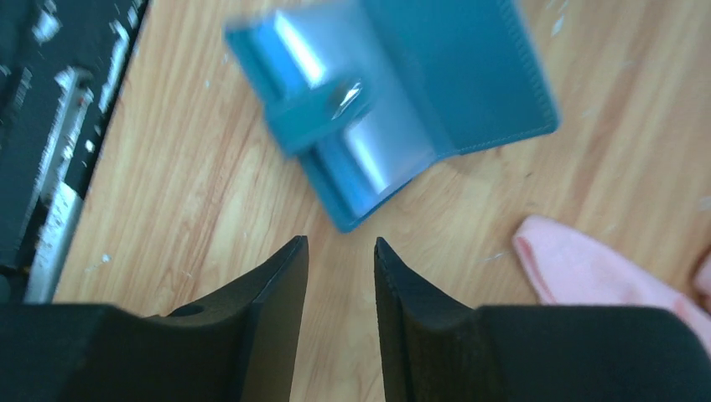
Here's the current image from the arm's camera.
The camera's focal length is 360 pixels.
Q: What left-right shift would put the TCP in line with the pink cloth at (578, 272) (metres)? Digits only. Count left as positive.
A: -0.15
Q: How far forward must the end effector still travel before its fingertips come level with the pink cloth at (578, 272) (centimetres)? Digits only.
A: 3
